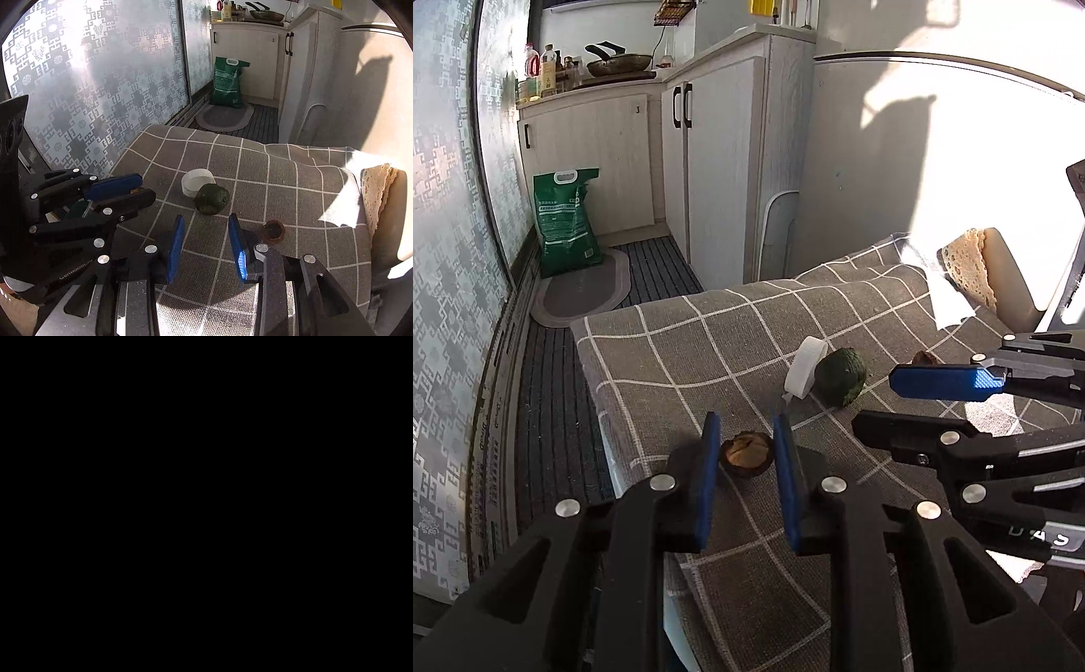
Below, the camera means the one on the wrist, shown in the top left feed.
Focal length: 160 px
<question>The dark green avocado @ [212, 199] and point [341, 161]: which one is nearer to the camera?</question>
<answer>The dark green avocado @ [212, 199]</answer>
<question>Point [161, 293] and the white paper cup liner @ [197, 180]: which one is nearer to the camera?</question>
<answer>Point [161, 293]</answer>
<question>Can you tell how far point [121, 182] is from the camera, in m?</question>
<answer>0.13 m</answer>
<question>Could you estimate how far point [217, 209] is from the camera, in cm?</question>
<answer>13 cm</answer>
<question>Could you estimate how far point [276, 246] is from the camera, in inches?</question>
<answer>5 in</answer>
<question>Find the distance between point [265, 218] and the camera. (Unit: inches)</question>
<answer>5 in</answer>
